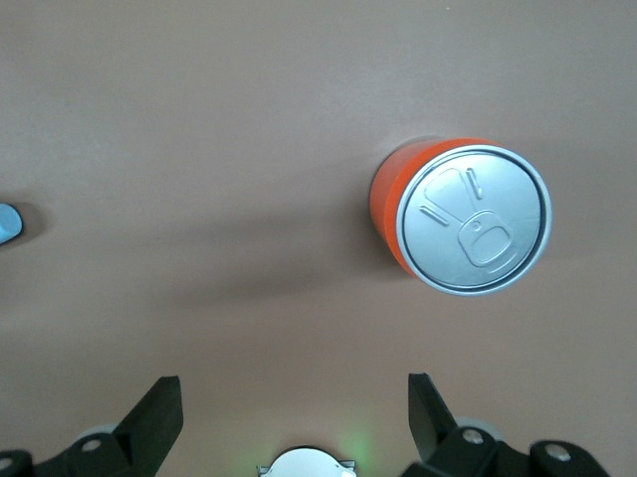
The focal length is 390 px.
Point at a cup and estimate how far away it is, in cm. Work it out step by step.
Pixel: (7, 222)
Opposite edges: (11, 206), (11, 240)
Size in pixels = 240 - 206 = 34 px
Real size ~ 5.6 cm
Depth = focal length * real size / size in pixels = 390 * 5.6 / 34 = 64.2 cm
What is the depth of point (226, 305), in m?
0.658
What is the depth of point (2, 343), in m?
0.685
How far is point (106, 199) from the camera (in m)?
0.622
